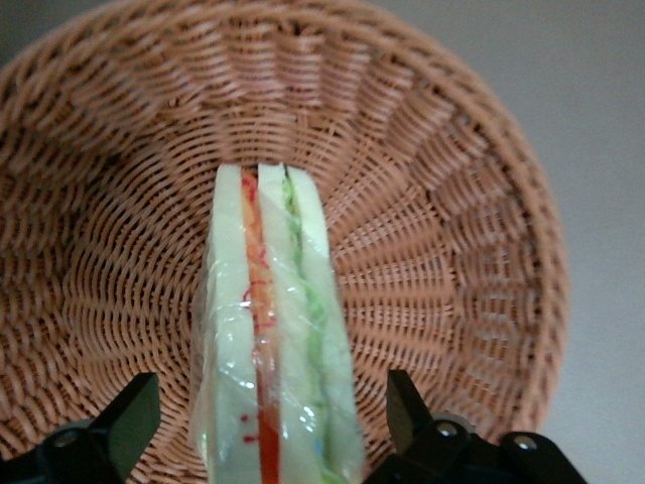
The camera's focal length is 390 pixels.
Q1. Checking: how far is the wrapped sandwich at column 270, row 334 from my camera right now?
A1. Somewhere near 13.7cm.

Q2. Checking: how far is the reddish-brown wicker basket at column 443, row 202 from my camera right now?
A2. Somewhere near 21.1cm.

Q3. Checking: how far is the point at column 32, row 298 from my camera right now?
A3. Somewhere near 19.5cm.

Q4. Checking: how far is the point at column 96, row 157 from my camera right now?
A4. Somewhere near 19.4cm.

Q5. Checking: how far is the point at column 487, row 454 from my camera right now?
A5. Somewhere near 10.2cm.

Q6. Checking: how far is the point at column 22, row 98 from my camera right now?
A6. Somewhere near 15.8cm.

